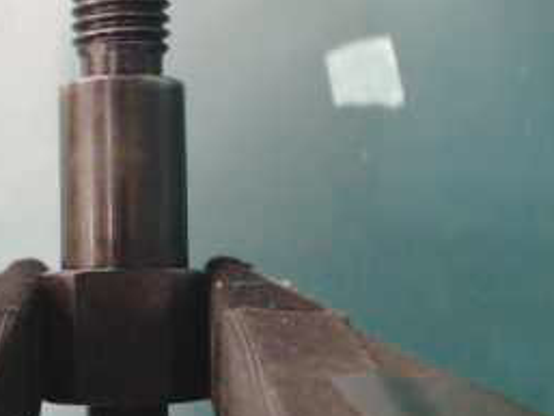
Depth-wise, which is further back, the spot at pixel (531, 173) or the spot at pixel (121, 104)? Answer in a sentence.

I'd go with the spot at pixel (531, 173).

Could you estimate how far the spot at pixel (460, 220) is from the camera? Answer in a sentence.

That's 21.7 cm.

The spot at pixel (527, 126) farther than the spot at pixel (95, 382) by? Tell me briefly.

7.1 cm, approximately.

